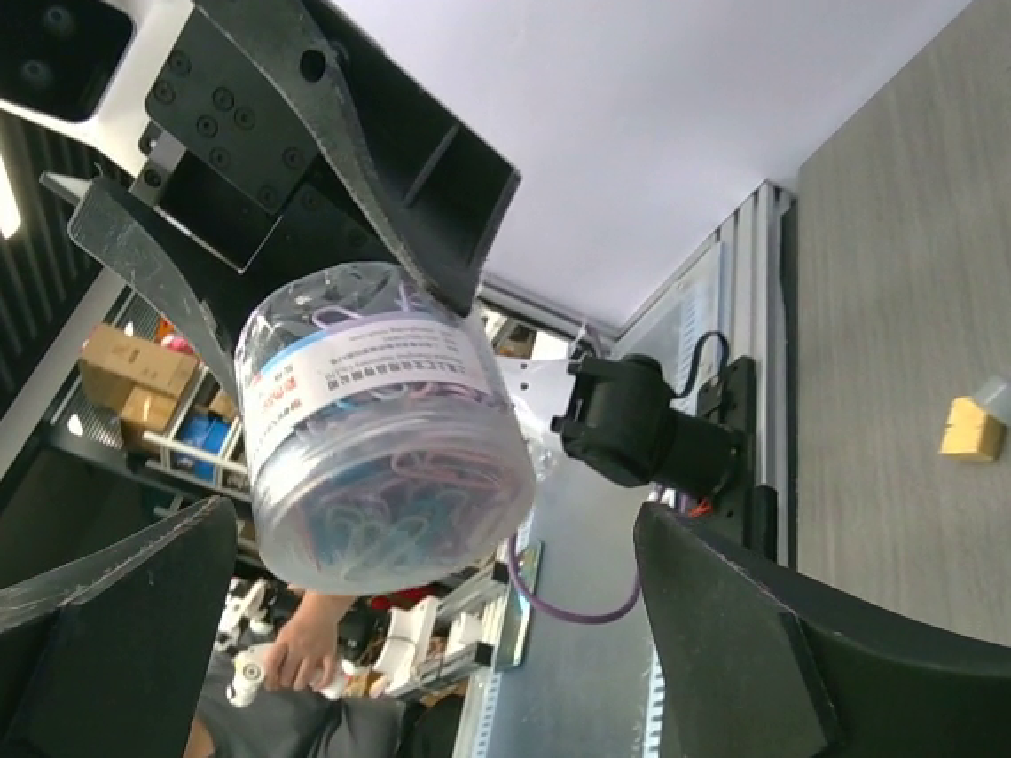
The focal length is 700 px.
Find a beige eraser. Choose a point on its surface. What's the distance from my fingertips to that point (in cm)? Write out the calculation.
Where the fingertips would meet: at (433, 507), depth ≈ 14.9 cm
Beige eraser: at (972, 434), depth ≈ 35.2 cm
Ahead = object depth − fingertip depth = 35.2 − 14.9 = 20.3 cm
Right of the fingertips ≈ 27.3 cm
Down from the fingertips ≈ -1.3 cm
Total distance = √(ahead² + right² + down²) = √(20.3² + 27.3² + (-1.3)²) = 34.0 cm
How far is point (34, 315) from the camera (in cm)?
355.2
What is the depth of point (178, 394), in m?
3.484
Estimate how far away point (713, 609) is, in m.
0.105
